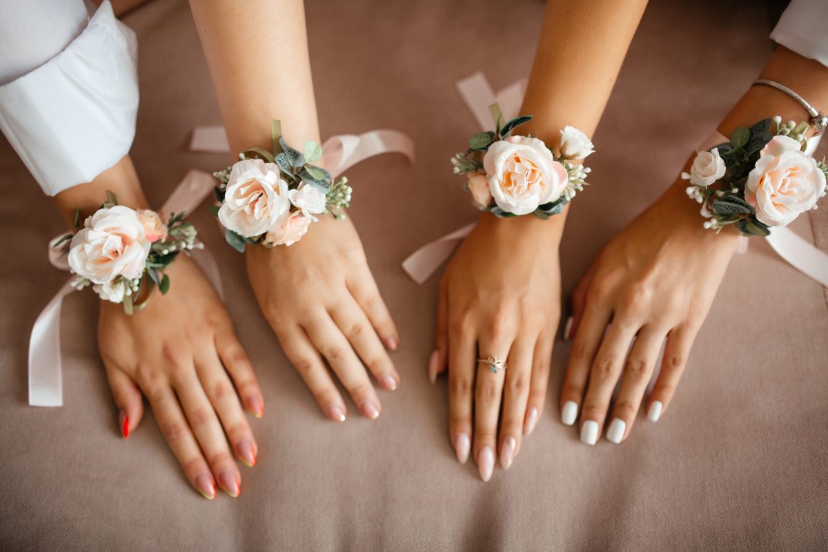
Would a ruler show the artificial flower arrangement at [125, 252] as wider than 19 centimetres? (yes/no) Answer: no
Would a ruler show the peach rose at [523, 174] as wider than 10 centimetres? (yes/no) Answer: no
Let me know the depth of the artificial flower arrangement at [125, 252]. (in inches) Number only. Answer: 16.5
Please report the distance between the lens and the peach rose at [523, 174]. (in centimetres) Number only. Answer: 40.7
